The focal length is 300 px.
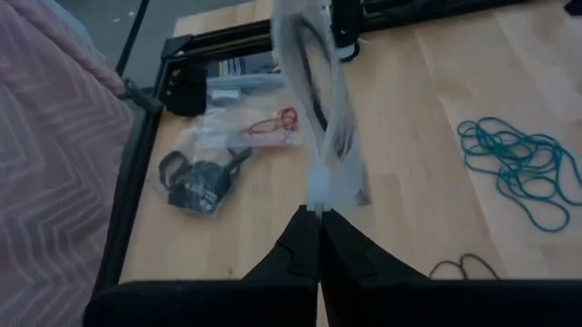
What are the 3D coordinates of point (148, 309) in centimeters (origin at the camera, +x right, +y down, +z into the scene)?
(-1.8, 1.8, 3.6)

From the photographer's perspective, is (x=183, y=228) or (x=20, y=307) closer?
(x=183, y=228)

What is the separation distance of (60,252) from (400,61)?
3.807 ft

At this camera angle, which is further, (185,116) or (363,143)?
(185,116)

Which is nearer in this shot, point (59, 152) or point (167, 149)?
point (167, 149)

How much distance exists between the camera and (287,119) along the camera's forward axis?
466 mm

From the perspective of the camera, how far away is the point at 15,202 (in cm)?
84.4

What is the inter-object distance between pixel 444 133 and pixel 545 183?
127 millimetres

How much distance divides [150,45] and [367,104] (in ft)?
6.80

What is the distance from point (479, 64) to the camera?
452 millimetres

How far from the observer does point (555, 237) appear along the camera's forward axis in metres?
0.32

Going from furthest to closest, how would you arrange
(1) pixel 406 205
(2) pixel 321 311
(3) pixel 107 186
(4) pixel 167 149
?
(3) pixel 107 186 → (4) pixel 167 149 → (1) pixel 406 205 → (2) pixel 321 311

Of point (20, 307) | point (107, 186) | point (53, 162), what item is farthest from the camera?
point (107, 186)

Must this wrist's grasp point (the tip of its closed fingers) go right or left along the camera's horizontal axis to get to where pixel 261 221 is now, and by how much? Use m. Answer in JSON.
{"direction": "left", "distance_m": 0.052}

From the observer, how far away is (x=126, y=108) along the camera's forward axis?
1.29m

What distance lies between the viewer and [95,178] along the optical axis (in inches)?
44.88

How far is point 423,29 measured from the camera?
0.52m

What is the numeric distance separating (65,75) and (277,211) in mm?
1093

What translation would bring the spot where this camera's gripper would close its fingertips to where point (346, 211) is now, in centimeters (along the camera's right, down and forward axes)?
(5.8, 3.9, 26.9)

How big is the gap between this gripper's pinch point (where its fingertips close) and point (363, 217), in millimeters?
276

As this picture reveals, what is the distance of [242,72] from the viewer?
516mm

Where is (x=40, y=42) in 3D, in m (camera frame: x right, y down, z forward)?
(-0.835, -0.410, 0.964)

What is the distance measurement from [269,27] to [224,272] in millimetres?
460

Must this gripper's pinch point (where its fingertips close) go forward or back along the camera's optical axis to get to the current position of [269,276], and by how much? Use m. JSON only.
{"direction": "back", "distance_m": 0.051}

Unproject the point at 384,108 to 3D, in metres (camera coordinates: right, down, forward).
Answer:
(0.139, -0.088, 0.447)

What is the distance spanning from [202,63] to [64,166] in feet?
2.59

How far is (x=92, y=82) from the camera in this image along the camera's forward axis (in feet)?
3.75
